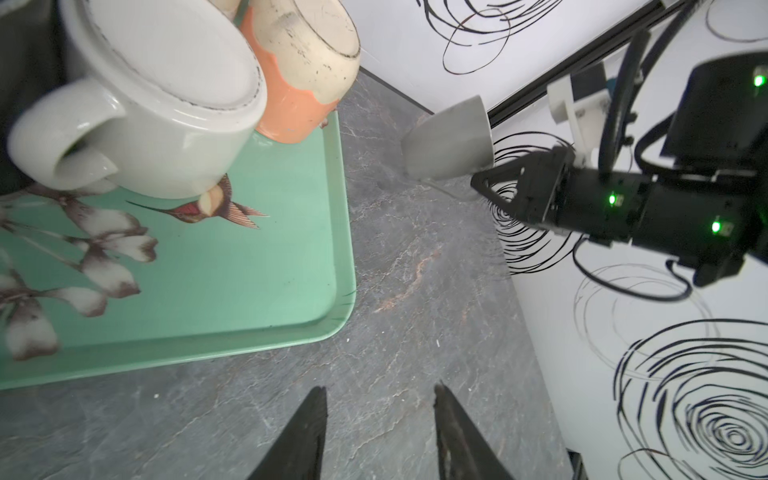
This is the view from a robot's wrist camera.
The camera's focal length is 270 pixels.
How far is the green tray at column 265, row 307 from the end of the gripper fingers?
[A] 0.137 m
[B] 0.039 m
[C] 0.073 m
A
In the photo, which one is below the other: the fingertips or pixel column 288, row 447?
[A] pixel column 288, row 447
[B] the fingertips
A
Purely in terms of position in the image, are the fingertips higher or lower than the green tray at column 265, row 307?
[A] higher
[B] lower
B
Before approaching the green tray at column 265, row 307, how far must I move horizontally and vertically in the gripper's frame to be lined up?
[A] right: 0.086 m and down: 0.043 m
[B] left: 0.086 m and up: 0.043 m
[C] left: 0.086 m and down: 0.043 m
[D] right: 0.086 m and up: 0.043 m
C
